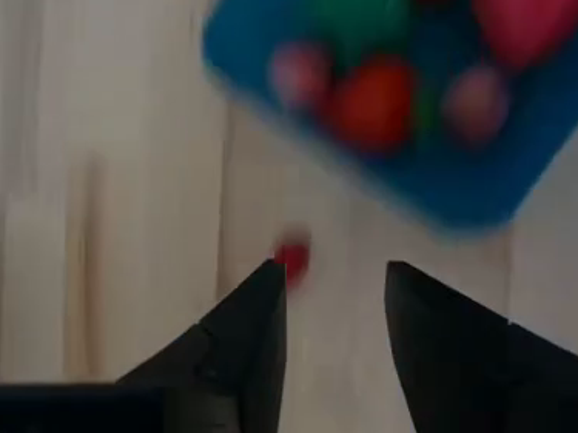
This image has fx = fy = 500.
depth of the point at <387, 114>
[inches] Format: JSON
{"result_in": 7.7}
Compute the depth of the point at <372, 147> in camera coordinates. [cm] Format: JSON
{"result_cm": 20.1}
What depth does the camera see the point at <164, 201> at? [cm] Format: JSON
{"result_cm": 26.3}
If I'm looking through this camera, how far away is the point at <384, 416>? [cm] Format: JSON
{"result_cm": 24.2}
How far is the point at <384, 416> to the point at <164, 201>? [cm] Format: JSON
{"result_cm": 15.4}
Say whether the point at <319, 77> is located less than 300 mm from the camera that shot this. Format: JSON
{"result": true}
